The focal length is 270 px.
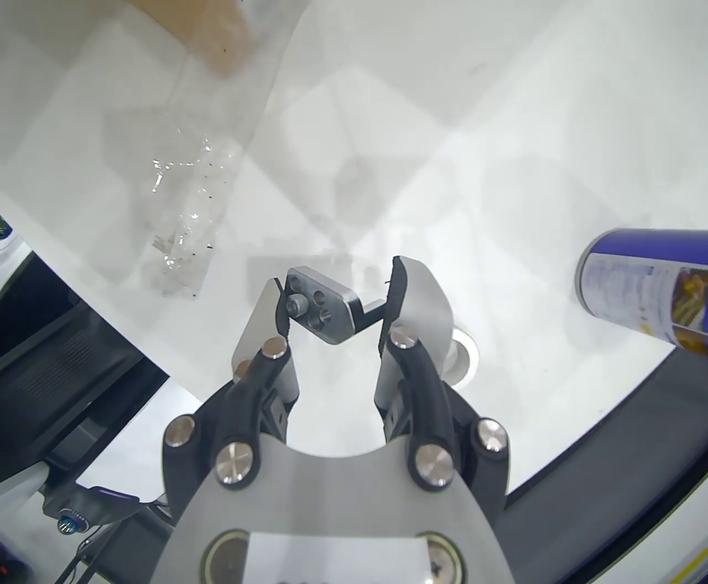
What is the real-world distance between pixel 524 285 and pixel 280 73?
209mm

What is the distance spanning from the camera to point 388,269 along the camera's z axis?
176mm

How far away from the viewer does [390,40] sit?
0.150 metres

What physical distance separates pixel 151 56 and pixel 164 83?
1.9 cm

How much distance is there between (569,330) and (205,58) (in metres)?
0.304

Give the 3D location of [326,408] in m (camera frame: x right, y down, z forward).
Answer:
(-0.011, 0.095, 0.195)

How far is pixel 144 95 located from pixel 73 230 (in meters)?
0.101

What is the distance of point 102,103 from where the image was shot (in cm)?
15.6

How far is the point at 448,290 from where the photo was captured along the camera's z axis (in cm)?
17.8

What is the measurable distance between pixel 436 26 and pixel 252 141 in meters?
0.133

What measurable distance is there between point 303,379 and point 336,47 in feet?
0.708

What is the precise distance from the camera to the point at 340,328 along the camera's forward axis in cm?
11.8

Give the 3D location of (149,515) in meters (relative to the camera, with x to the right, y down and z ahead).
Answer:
(-0.652, 0.805, 0.833)

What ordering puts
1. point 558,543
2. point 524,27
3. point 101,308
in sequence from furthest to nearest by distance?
1. point 558,543
2. point 101,308
3. point 524,27

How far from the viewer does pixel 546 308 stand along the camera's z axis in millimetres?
179

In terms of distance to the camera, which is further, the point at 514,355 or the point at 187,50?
the point at 514,355

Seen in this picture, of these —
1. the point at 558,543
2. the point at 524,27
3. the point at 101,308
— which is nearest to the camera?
the point at 524,27

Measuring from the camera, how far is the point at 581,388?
7.53 inches

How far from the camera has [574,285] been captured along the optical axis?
17.6cm

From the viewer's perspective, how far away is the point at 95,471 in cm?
44.6

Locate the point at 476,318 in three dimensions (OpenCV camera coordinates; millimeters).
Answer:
(95, 27, 181)

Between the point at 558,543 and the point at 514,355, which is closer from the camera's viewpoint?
the point at 514,355
